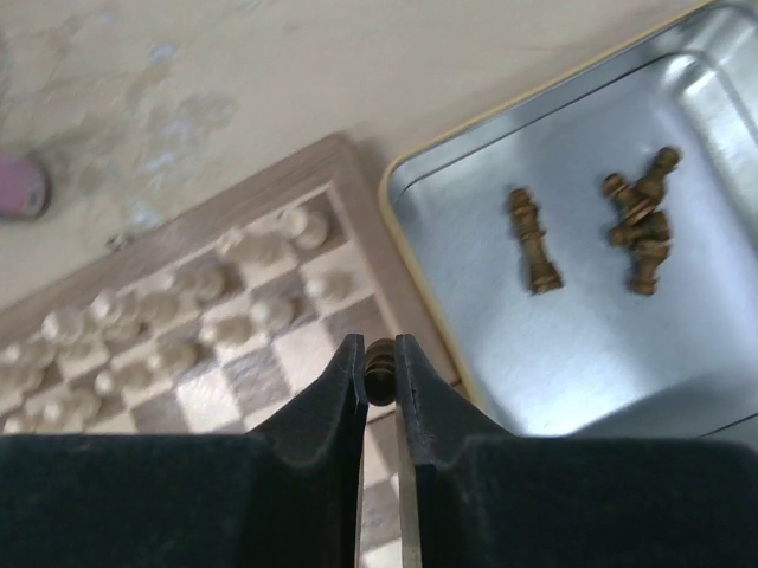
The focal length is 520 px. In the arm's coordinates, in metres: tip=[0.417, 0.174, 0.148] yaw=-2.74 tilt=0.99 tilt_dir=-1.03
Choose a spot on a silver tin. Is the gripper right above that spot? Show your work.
Silver tin: pixel (704, 343)
Where the gripper would land: (431, 338)
Gap right in the image ≈ 0.136 m
Gap up in the image ≈ -0.001 m
Image right, in the arm's axes = (cos(yaw), sin(yaw)) = (cos(-2.74), sin(-2.74)) = (-0.920, -0.391)
Image up, in the arm's axes = (-sin(yaw), cos(yaw)) = (0.391, -0.920)
Move = gap right * image right + gap up * image up = 0.136 * (-0.920, -0.391) + (-0.001) * (0.391, -0.920) = (-0.126, -0.052) m
New position = tip + move = (0.417, 0.174) + (-0.126, -0.052) = (0.291, 0.122) m
Length of the move = sqrt((-0.126)^2 + (-0.052)^2) = 0.136 m
Lined up (within 0.02 m)? 0.136 >= 0.02, so no
